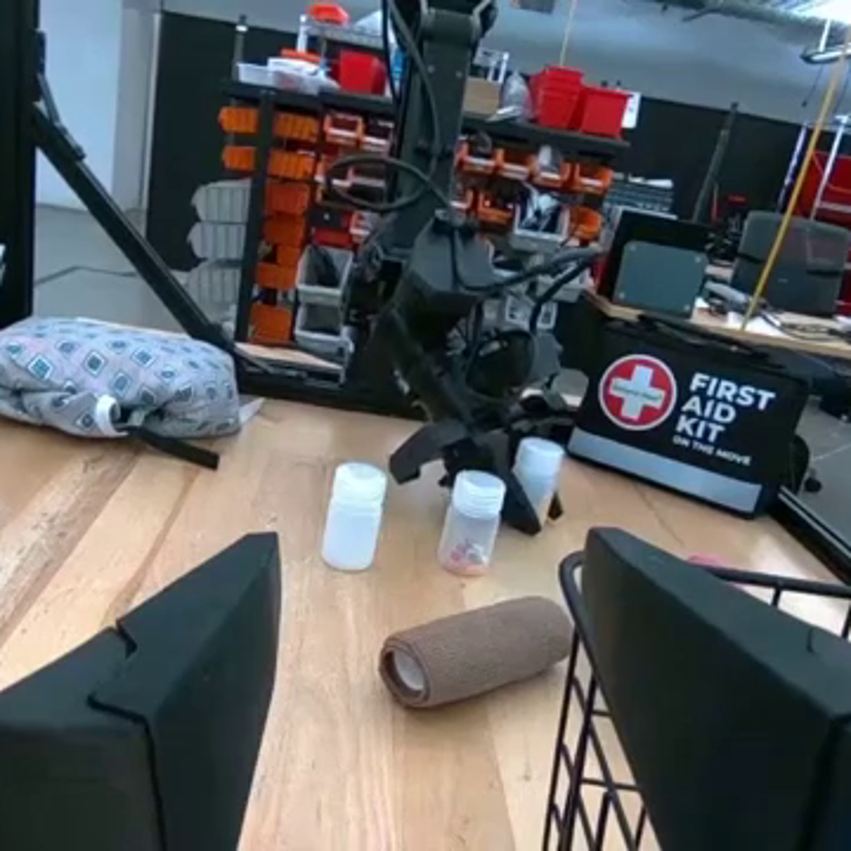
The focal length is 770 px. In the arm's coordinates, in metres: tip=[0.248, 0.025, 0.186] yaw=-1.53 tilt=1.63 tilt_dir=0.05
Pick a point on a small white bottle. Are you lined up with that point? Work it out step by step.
Small white bottle: pixel (464, 551)
Going straight down, the gripper lands: below the picture
Error right in the picture ≈ 0.080 m
Error up in the picture ≈ 0.346 m
Picture right, in the arm's axes = (cos(yaw), sin(yaw)) = (cos(-1.53), sin(-1.53)) = (0.041, -0.999)
Picture up, in the arm's axes = (-sin(yaw), cos(yaw)) = (0.999, 0.041)
Move = error right × picture right + error up × picture up = 0.080 × (0.041, -0.999) + 0.346 × (0.999, 0.041) = (0.349, -0.066) m
Target = tip + move = (0.248, 0.025) + (0.349, -0.066) = (0.597, -0.041) m
Distance to move = √(0.349² + (-0.066)²) = 0.355 m
Lined up (within 0.02 m)? 0.355 ≥ 0.02, so no
